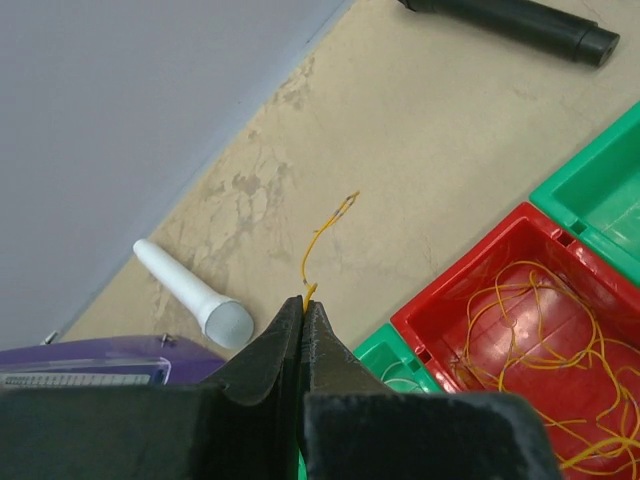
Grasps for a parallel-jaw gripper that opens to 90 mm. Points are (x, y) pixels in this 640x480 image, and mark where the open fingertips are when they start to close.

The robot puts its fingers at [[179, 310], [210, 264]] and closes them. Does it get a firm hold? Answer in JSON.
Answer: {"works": true}

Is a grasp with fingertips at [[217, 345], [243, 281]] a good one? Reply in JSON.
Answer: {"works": false, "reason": "off_balance"}

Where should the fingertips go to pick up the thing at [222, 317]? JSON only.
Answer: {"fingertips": [[188, 313], [211, 270]]}

